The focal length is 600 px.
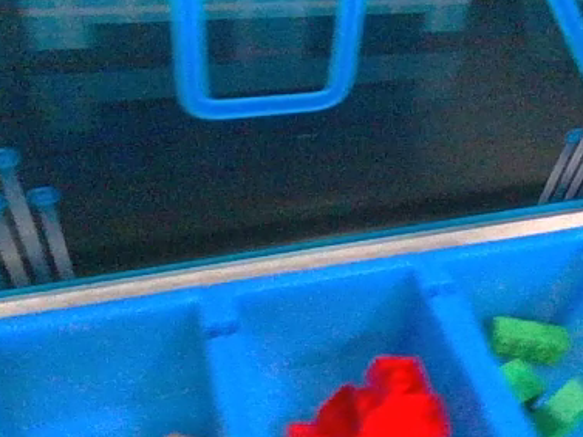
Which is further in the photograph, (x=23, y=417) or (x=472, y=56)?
(x=472, y=56)

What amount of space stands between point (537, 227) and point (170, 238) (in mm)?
376

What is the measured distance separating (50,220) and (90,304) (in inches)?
5.81

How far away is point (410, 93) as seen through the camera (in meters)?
0.51

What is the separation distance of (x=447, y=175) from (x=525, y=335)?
0.617 feet

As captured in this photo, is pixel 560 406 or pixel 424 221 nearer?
pixel 560 406

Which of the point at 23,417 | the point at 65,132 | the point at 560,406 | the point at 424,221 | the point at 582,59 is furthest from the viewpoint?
the point at 424,221

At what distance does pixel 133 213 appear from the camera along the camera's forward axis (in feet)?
1.72

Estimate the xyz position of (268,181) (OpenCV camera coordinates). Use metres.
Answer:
(-0.019, -0.032, 0.539)

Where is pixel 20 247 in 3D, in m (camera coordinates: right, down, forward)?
(-0.220, 0.025, 0.515)

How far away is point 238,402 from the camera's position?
341 millimetres

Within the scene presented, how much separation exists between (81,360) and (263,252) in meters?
0.23

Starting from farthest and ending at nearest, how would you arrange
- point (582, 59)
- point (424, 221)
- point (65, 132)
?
point (424, 221)
point (582, 59)
point (65, 132)

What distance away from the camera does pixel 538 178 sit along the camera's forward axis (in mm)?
638

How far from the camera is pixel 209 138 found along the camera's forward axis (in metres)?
0.49

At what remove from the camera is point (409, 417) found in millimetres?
379

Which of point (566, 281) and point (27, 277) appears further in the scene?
point (27, 277)

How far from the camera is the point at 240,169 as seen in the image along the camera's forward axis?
0.52m

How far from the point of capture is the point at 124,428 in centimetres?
43.7

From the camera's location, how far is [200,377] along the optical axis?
438 mm

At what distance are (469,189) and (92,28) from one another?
389 millimetres

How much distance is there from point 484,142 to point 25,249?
1.390 ft

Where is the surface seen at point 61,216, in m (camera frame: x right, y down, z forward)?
(-0.184, 0.000, 0.505)
